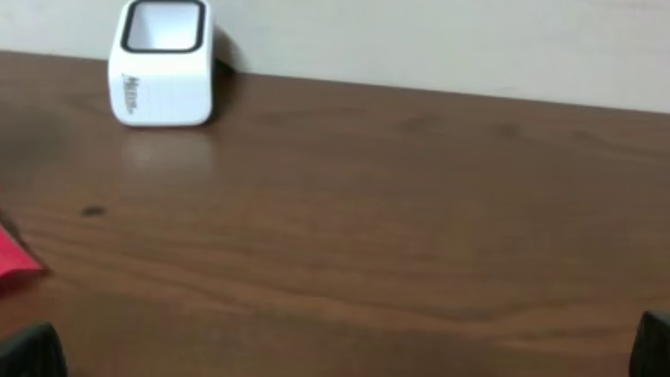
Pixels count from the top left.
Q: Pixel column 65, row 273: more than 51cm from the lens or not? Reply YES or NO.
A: NO.
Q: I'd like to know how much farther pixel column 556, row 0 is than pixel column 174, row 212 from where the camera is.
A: 12.2cm.
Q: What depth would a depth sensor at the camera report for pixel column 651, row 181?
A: 45.9cm.
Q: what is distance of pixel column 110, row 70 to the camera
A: 46.3cm.
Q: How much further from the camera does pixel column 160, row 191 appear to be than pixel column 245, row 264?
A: 6.2cm.
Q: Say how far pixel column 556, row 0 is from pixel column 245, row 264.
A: 38.5cm.
